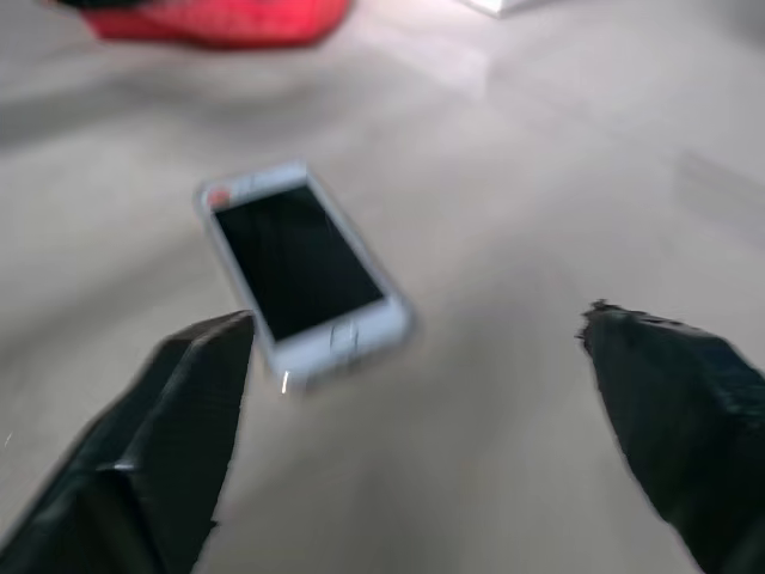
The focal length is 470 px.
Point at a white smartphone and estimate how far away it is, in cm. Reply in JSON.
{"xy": [325, 305], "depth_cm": 19.3}
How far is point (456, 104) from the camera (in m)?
0.299
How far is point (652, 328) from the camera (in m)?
0.080
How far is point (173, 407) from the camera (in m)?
0.064
